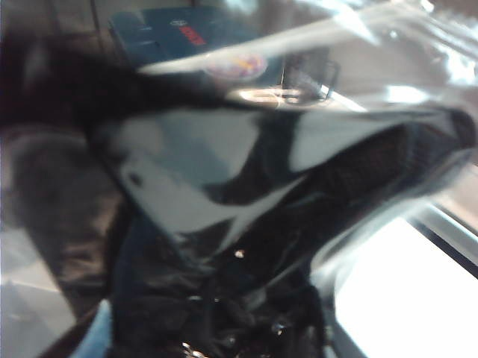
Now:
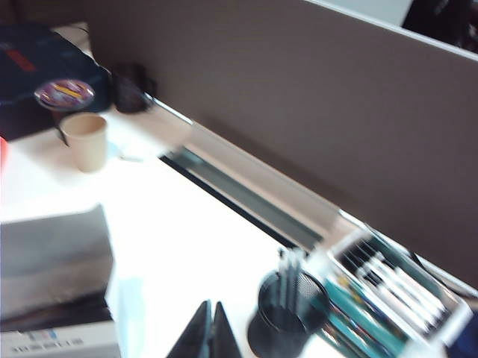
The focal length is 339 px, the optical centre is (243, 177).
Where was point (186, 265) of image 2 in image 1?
[378, 340]
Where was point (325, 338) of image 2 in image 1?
out of view
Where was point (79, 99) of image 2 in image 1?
[249, 70]
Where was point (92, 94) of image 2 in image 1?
[264, 67]
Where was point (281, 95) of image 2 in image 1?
out of view
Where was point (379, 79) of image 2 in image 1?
out of view
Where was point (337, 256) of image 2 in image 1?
out of view
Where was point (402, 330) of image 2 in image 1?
out of view
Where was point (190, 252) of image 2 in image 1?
[385, 318]
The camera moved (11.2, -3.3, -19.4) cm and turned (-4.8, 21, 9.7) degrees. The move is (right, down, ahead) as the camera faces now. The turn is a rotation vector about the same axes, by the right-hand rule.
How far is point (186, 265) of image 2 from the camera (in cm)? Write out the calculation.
In image 1: (378, 340)
Lens distortion: small
With the camera's turn undone = (378, 340) rotated by (4.8, -21, -9.7) degrees = (266, 283)
Shift in x = 266 - 186 = 80 px
Pixels from centre = 266 - 243 = 23 px
Depth = (focal length * move right - pixels from centre * move ahead) / shift = (339 * 11.2 - 23 * (-19.4)) / 80 = (3796.8 - (-446.2)) / 80 = 4243 / 80 = 53.0 cm
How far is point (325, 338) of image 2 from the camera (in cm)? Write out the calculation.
In image 1: out of view, so can't triangulate
Depth ≈ 47.9 cm
